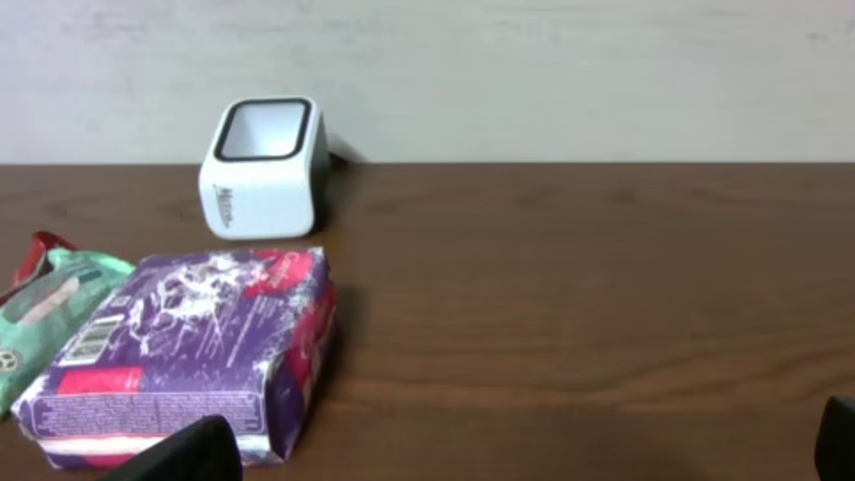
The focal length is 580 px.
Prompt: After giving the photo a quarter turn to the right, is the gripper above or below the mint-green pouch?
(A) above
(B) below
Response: B

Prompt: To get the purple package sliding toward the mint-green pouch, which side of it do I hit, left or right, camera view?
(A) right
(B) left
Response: A

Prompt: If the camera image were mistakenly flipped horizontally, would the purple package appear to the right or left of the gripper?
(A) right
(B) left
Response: A

